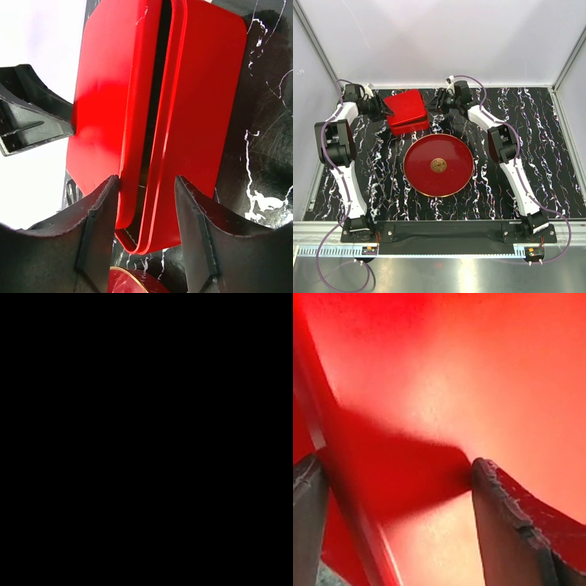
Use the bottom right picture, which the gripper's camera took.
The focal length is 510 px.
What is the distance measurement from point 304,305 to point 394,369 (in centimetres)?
2.9

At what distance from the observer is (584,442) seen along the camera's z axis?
7.35 inches

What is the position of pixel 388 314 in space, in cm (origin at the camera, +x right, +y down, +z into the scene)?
(-1.3, -3.1, 12.2)

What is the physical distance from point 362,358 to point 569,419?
8.6cm

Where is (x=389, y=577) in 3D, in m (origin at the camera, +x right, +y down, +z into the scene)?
(-0.014, 0.038, 0.142)

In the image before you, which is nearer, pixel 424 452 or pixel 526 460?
pixel 424 452

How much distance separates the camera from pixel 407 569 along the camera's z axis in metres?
0.14

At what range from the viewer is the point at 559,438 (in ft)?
0.58

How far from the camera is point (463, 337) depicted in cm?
13.8

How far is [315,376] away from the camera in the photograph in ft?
0.38

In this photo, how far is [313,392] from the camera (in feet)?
0.38

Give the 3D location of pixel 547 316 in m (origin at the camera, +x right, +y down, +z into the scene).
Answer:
(0.034, -0.038, 0.158)

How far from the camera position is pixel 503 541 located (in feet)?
0.36

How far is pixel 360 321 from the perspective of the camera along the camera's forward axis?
118mm

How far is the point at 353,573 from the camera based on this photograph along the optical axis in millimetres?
158

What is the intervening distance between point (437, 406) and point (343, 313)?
0.04 metres

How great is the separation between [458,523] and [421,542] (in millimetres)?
14

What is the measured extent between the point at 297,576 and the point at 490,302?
8.8cm
